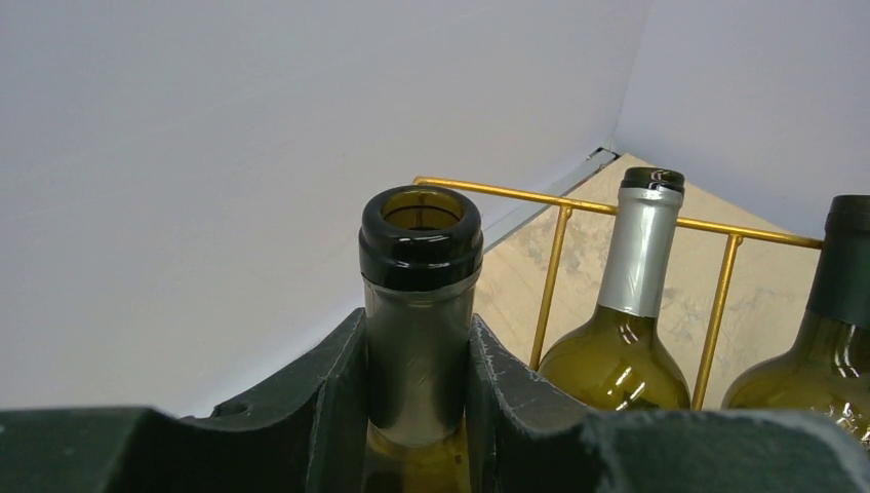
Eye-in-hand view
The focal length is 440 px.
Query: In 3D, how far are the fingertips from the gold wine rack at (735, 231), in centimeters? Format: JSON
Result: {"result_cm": 17.2}
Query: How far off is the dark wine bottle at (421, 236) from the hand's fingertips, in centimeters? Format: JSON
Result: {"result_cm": 5.9}
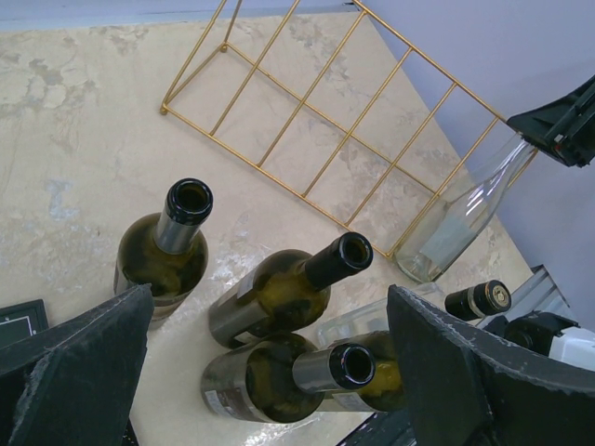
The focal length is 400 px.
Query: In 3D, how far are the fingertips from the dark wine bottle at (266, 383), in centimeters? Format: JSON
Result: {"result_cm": 19.9}
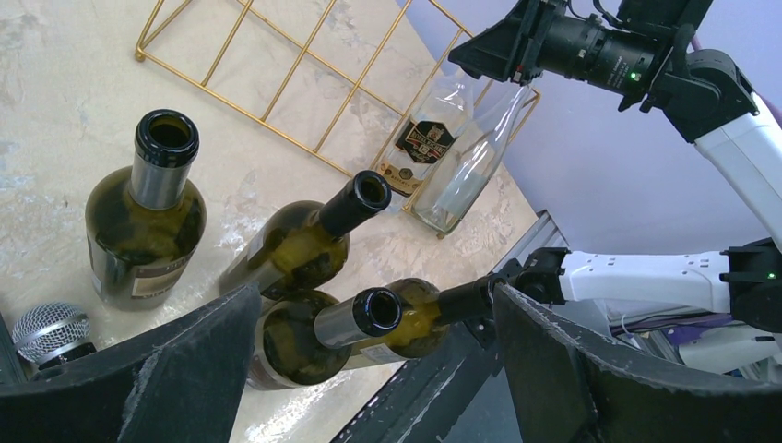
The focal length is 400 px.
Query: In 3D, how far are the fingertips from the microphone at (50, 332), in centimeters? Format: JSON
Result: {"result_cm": 33.8}
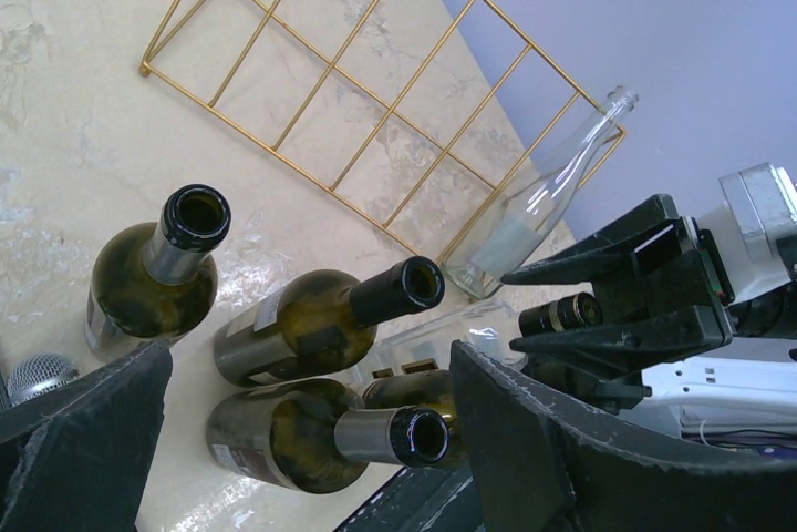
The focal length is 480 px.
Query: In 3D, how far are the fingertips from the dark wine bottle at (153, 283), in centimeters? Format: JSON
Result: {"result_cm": 14.4}
